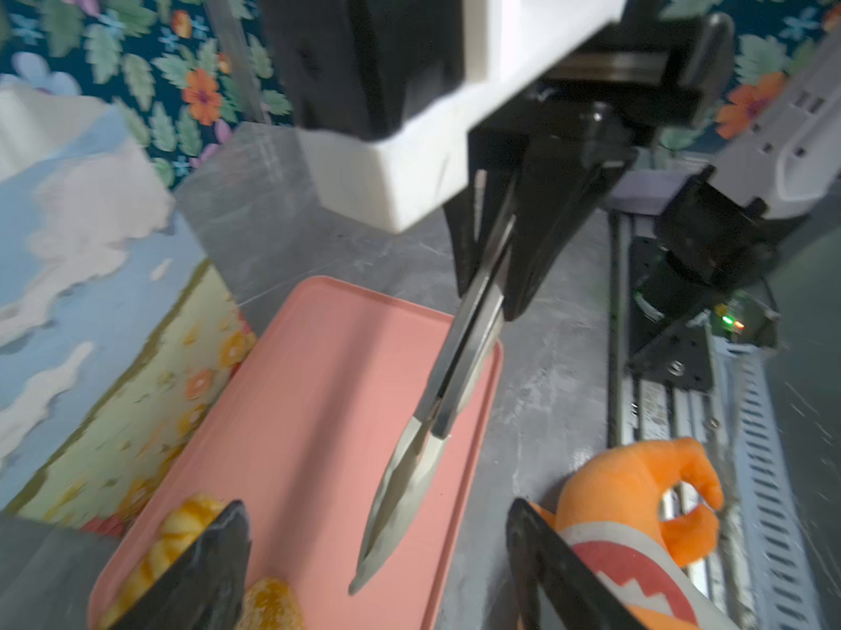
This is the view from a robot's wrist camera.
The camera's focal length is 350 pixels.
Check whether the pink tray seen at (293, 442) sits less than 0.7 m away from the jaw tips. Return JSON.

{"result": true}

